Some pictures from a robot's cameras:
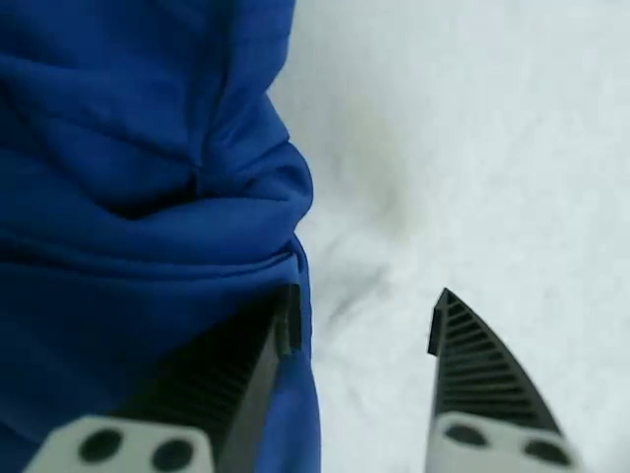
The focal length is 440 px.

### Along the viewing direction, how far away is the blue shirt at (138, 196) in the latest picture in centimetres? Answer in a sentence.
That's 12.7 centimeters.

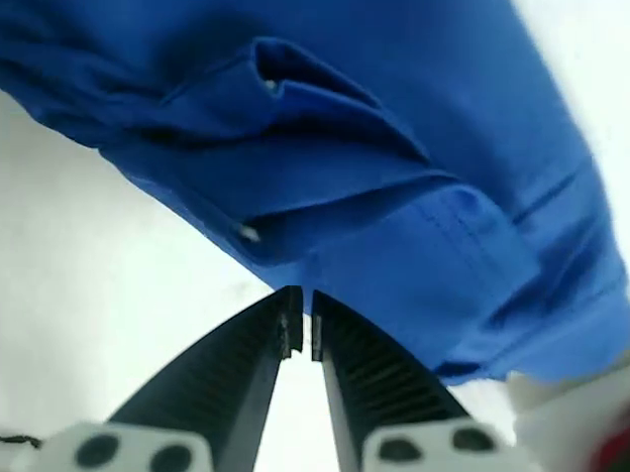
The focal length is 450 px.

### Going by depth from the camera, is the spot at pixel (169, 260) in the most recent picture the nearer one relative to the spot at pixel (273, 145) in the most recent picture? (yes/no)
no

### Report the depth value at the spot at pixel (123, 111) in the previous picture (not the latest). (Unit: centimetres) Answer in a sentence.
The camera is 11.7 centimeters from the spot at pixel (123, 111) in the previous picture (not the latest).

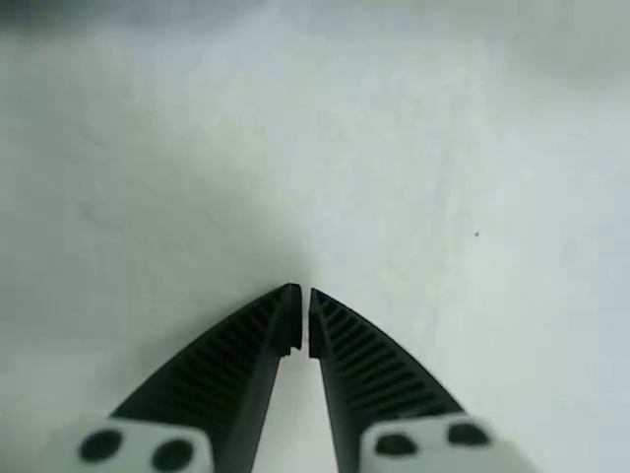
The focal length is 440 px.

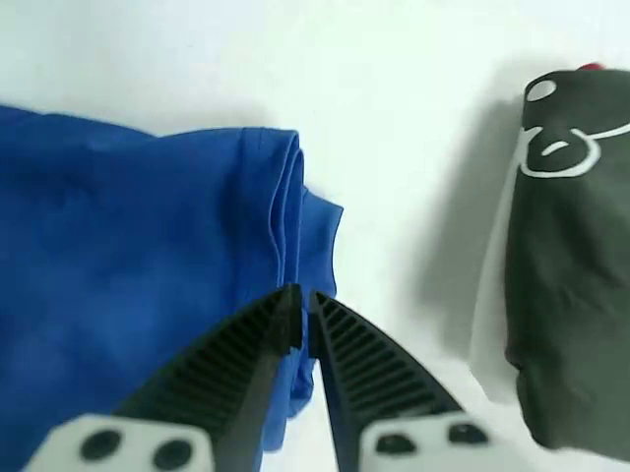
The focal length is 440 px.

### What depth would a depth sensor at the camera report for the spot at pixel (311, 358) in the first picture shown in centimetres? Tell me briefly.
Approximately 15.6 centimeters.

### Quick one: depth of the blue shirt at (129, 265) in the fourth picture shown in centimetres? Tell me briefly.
18.5 centimeters from the camera.

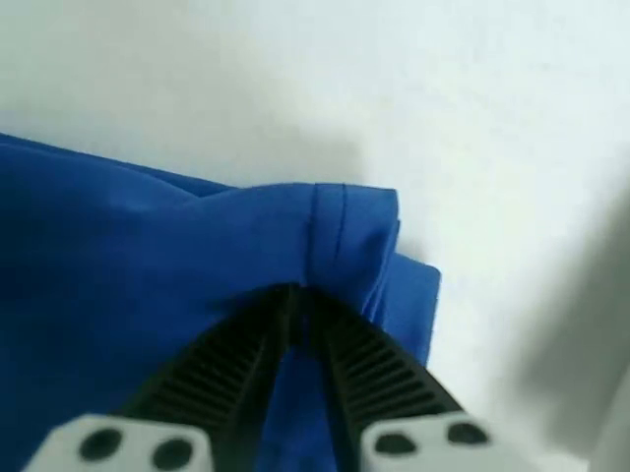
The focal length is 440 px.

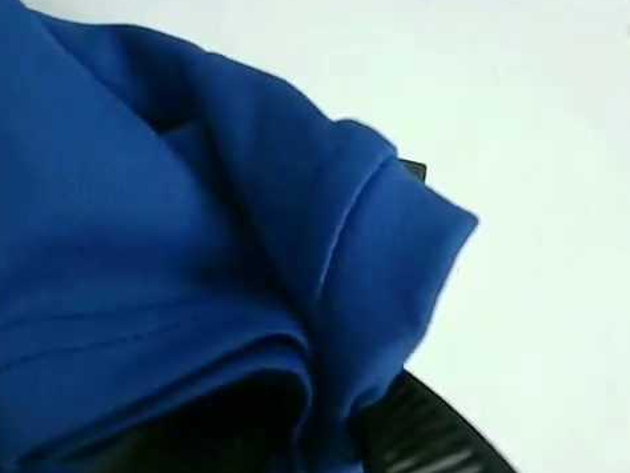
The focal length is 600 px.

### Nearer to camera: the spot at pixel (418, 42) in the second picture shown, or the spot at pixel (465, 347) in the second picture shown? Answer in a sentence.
The spot at pixel (418, 42) in the second picture shown is nearer.

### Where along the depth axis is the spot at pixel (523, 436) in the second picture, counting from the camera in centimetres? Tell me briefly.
Looks like 18.2 centimeters.

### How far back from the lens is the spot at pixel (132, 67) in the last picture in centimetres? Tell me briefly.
Estimated at 16.4 centimeters.

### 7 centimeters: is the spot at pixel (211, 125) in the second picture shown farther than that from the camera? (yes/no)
yes

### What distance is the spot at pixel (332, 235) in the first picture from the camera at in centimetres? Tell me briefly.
14.0 centimeters.

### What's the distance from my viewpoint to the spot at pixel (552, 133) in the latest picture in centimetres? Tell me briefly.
28.8 centimeters or so.

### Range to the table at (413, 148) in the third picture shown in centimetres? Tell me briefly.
12.7 centimeters or so.

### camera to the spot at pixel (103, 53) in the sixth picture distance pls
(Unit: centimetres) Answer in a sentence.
The spot at pixel (103, 53) in the sixth picture sits about 16.3 centimeters away.

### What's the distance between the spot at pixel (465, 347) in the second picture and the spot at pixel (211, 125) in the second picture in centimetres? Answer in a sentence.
It's about 11.7 centimeters.

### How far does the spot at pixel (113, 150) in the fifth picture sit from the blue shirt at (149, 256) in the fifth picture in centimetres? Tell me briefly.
About 3.2 centimeters, straight-line.

